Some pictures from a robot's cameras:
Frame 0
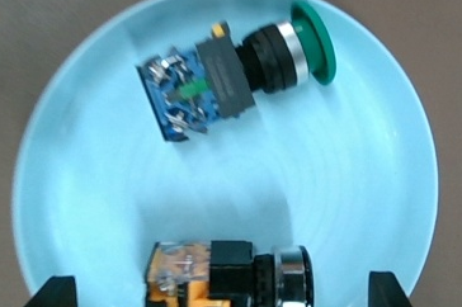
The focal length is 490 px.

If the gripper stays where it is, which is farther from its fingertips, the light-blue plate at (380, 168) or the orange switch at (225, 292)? the light-blue plate
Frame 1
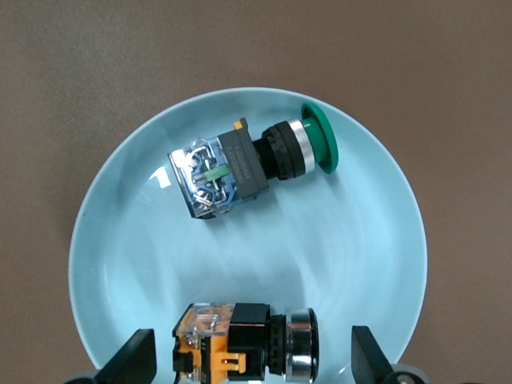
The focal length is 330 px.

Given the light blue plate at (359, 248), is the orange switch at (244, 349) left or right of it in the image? left
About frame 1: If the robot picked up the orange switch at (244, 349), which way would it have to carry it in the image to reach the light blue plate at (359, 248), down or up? up
